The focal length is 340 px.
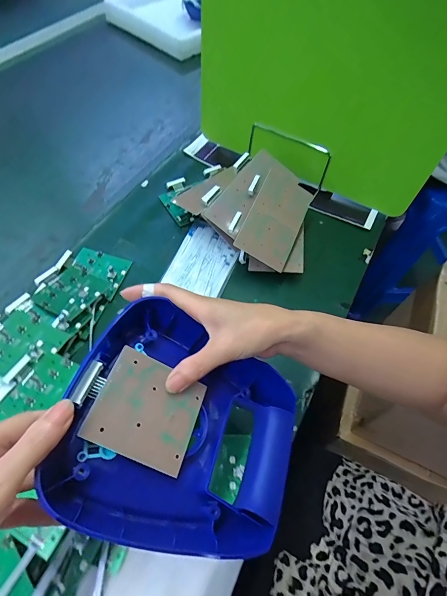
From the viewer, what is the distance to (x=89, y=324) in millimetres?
444

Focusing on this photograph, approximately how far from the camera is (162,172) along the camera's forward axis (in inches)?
24.70

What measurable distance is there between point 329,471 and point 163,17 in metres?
1.435

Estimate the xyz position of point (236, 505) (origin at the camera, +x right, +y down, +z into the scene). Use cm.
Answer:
(1.0, 15.7, 25.5)

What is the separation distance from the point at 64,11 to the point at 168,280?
1504mm

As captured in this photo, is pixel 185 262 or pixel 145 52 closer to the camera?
pixel 185 262

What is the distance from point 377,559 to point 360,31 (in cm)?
46.3

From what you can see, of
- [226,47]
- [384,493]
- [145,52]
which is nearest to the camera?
[384,493]

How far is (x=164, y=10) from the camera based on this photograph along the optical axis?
112.0 cm

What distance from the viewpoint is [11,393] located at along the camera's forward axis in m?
0.361

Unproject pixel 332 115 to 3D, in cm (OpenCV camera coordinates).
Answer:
(12.7, -21.3, 39.2)

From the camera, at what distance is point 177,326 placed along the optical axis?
30.9 centimetres

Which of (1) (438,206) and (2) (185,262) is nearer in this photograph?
(2) (185,262)

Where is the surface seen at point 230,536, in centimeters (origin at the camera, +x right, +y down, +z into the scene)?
(0.5, 16.9, 23.9)

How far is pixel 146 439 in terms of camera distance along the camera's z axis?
0.832ft

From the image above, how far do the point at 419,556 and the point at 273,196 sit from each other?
0.458 m

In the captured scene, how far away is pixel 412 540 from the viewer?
0.349 meters

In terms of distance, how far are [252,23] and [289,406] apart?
1.431 feet

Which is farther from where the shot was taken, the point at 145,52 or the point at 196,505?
the point at 145,52

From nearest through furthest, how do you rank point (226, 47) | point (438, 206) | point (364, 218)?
1. point (226, 47)
2. point (364, 218)
3. point (438, 206)

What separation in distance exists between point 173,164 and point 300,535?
742 mm

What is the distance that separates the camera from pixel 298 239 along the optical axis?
0.522 metres

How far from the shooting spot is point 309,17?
0.967 ft
